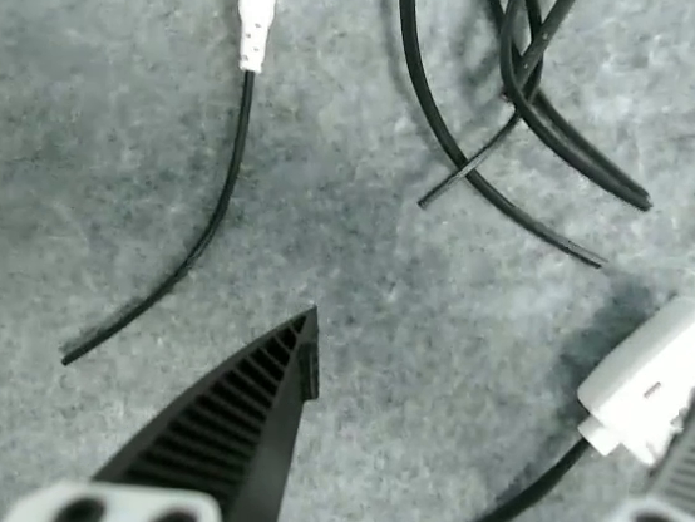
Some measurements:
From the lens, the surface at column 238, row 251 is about 19.8 cm away.
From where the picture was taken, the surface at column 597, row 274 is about 19.0 cm away.
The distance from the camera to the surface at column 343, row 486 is 20.1 cm.
